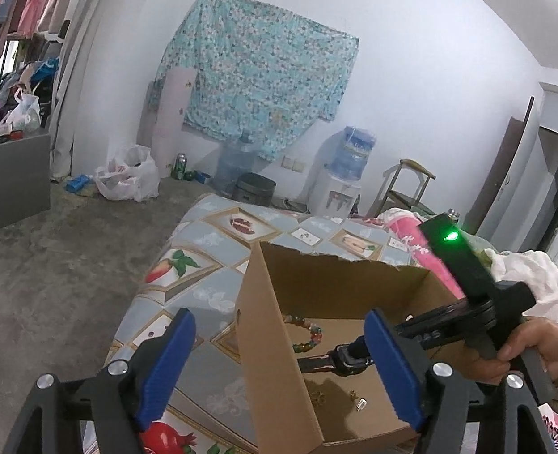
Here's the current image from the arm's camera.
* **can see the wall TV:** No
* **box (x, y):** x=276, y=346
